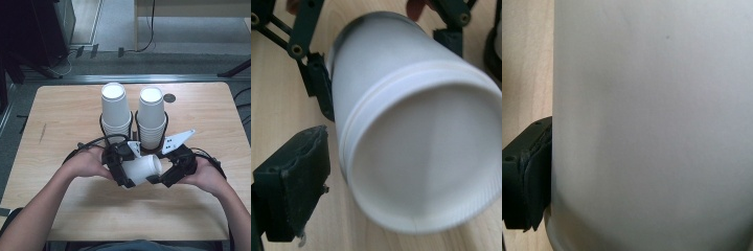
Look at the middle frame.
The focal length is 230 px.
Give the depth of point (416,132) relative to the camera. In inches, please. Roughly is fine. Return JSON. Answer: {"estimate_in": 3}
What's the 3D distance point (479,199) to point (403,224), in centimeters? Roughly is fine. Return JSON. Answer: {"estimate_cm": 3}
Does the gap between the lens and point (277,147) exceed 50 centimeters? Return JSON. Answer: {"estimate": false}
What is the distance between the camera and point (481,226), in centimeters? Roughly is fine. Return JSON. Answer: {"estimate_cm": 15}
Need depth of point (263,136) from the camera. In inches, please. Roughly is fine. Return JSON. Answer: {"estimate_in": 9}
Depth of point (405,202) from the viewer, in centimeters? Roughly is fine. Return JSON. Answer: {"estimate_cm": 8}
